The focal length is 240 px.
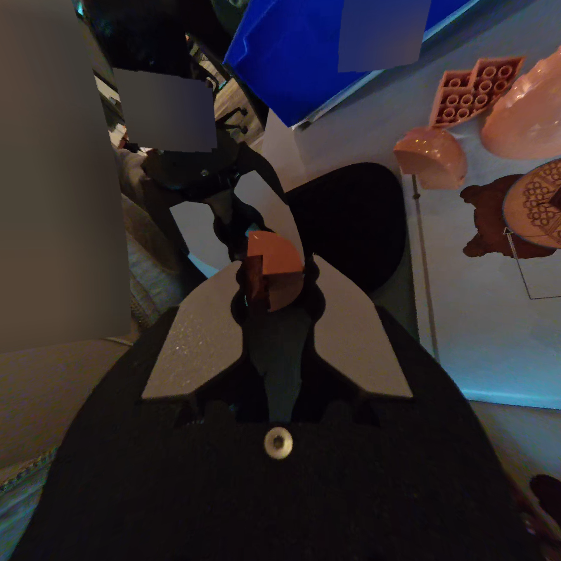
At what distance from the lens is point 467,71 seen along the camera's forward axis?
0.159m

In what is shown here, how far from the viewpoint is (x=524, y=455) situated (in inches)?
3.89

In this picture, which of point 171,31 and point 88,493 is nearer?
point 88,493

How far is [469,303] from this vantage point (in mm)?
128

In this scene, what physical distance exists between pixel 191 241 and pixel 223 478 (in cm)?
13.9

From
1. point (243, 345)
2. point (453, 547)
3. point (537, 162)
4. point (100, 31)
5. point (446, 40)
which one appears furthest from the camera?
point (446, 40)

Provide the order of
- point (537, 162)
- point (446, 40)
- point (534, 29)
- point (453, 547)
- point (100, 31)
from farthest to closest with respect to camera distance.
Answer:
point (446, 40)
point (534, 29)
point (537, 162)
point (100, 31)
point (453, 547)

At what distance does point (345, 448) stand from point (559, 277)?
0.449 feet

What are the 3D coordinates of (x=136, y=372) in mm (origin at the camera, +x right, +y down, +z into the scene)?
(-41, 26, 68)

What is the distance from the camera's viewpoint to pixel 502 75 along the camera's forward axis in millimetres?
150

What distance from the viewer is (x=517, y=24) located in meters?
0.173

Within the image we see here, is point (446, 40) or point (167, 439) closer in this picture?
point (167, 439)

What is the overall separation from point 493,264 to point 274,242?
0.121 meters

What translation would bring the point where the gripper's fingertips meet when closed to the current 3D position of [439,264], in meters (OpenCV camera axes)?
(0.100, 0.000, 0.002)

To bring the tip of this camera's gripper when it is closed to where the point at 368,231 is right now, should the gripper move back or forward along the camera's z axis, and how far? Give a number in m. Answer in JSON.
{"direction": "forward", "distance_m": 0.034}

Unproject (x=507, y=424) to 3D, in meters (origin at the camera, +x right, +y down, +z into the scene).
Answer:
(0.101, 0.064, 0.105)

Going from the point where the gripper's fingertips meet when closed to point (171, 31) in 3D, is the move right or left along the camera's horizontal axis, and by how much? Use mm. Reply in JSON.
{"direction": "left", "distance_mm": 55}

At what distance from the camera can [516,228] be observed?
0.421 ft

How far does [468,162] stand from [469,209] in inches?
1.47

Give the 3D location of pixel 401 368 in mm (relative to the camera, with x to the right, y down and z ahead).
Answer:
(35, 26, 69)

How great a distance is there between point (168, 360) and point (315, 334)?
47mm

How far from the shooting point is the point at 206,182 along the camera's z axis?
7.02 inches

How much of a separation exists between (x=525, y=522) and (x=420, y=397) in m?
0.083

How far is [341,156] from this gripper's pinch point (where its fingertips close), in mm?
169

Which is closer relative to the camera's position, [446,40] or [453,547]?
[453,547]

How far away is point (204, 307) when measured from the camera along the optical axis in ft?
0.299

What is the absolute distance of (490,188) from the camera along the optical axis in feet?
0.474
